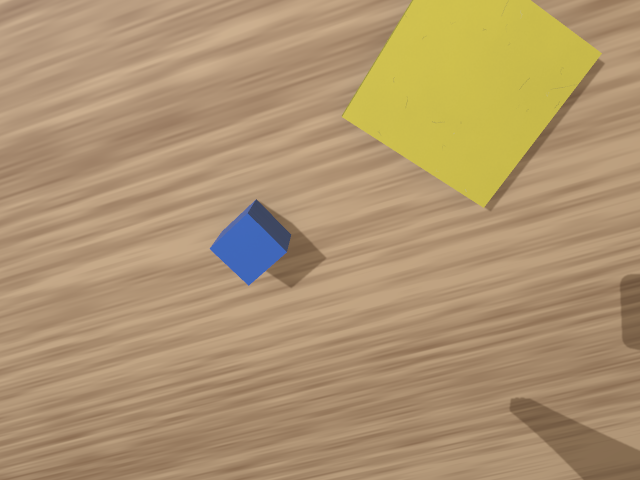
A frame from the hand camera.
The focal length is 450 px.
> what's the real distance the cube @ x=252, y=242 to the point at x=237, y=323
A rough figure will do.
Straight line: 65 millimetres.
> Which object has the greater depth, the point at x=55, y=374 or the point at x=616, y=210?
The point at x=55, y=374, it's more distant.
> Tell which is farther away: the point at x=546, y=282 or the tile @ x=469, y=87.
It would be the point at x=546, y=282.
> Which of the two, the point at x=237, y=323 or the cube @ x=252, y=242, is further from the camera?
The more distant is the point at x=237, y=323.
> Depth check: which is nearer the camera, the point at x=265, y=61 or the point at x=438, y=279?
The point at x=265, y=61 sits closer.
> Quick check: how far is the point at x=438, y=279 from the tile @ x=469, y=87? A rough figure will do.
roughly 98 millimetres
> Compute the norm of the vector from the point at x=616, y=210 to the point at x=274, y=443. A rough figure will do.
234 millimetres
